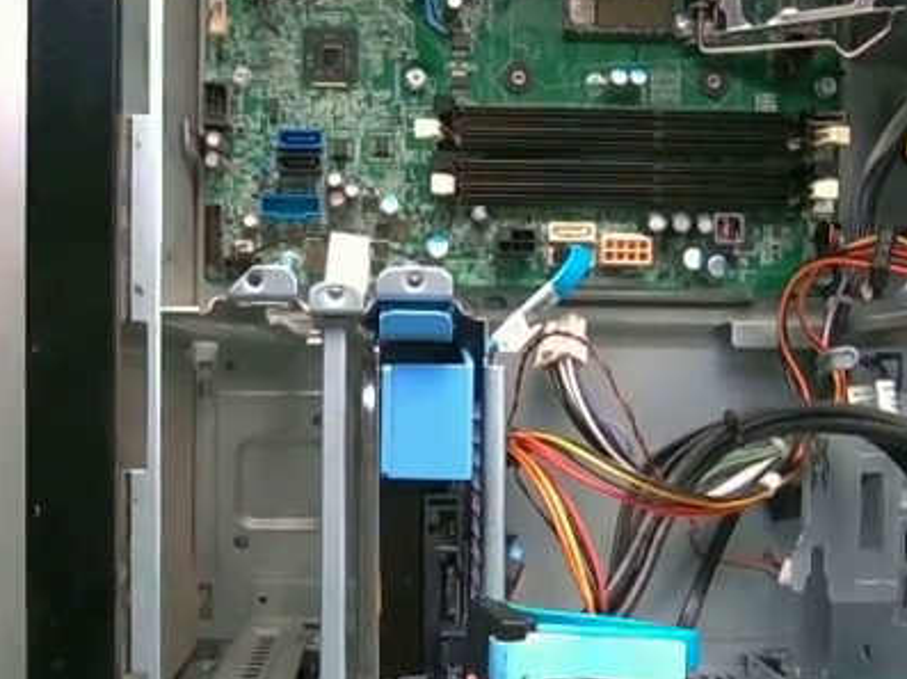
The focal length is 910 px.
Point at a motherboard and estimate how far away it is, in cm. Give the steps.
Position in the image: (460, 74)
Endpoints: (205, 65), (840, 70)
Span in pixels = √((840 − 205)² + (70 − 65)²) = 635 px
Actual span ≈ 24.4 cm
Distance from the camera = focal length × actual span ÷ span in pixels = 910 × 24.4 ÷ 635 = 35.0 cm
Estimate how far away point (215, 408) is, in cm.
36.2
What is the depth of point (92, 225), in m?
0.19
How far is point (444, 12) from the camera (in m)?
0.34
